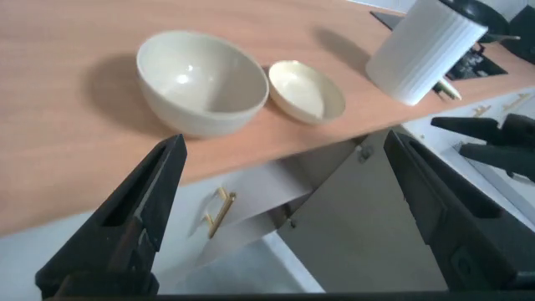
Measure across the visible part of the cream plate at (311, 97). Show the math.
Real size ≈ 13.6 cm
Endpoints: (268, 73), (341, 114)
Apparent size = √((341 − 268)² + (114 − 73)²) = 84 px
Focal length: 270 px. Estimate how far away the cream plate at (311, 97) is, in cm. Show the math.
Depth = focal length × real size / apparent size = 270 × 13.6 / 84 = 43.7 cm
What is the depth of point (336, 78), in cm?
58.1
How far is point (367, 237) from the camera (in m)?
0.75
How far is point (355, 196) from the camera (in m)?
0.73
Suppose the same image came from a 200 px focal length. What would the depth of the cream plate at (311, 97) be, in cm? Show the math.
Depth = focal length × real size / apparent size = 200 × 13.6 / 84 = 32.4 cm
